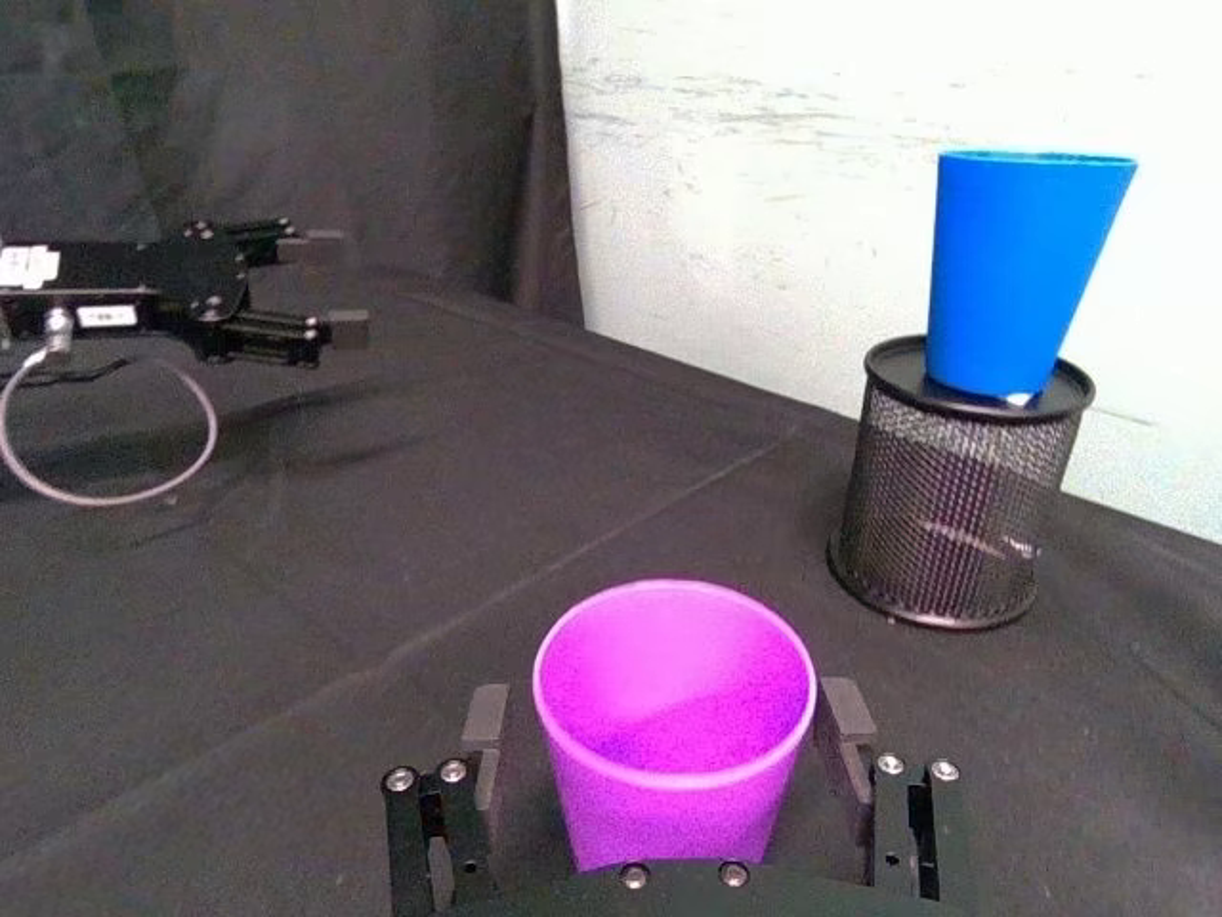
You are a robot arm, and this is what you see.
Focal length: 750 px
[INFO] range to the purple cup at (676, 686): 0.173 m.
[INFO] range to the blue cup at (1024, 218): 0.245 m.
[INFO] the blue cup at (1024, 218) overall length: 0.084 m.
